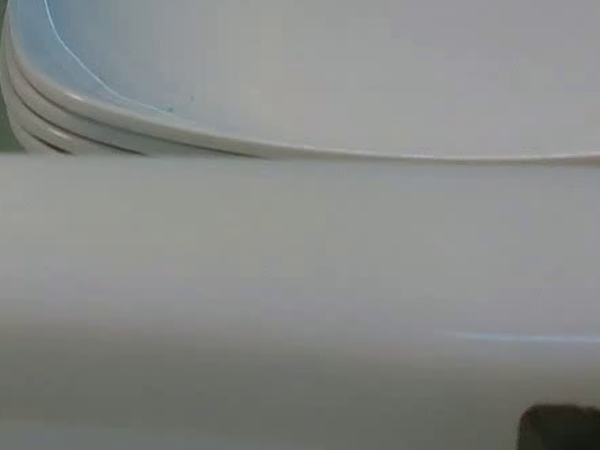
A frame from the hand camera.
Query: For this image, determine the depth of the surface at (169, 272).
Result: 11.7 cm
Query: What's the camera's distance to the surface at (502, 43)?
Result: 38.2 cm
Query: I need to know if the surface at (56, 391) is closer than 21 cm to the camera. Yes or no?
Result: yes
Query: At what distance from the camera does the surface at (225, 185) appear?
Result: 12.8 cm
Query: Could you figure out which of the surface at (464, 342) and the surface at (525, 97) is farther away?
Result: the surface at (525, 97)
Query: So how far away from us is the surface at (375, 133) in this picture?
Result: 33.6 cm
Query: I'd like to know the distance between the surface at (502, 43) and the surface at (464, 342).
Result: 28.0 cm
